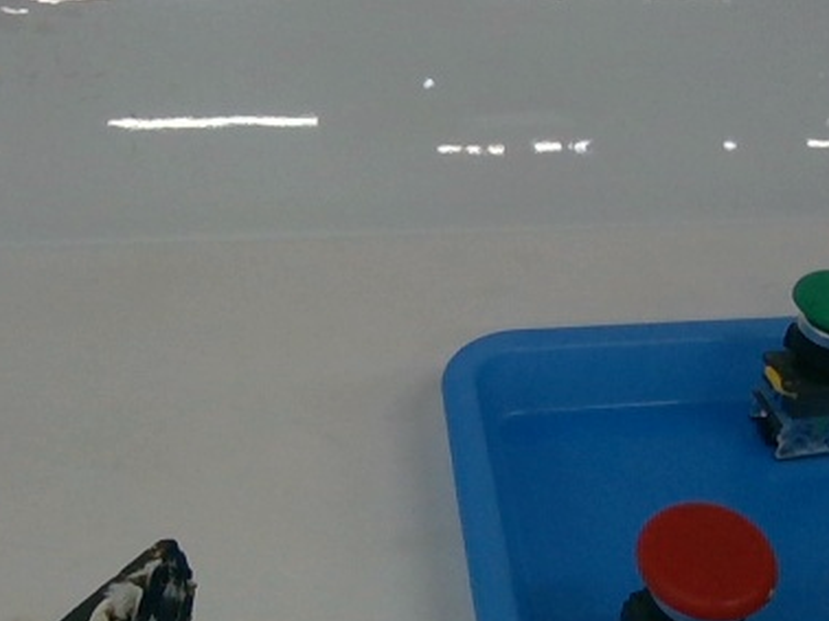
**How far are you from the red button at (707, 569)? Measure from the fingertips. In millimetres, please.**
Roughly 149 millimetres.

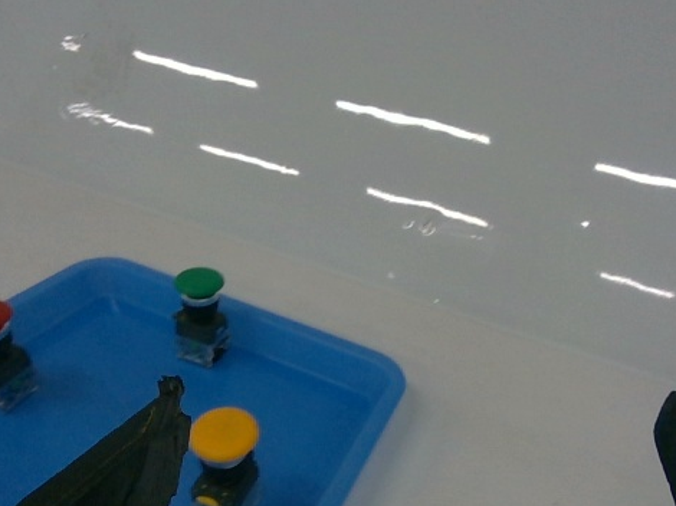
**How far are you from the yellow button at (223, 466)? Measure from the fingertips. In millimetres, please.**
Roughly 243 millimetres.

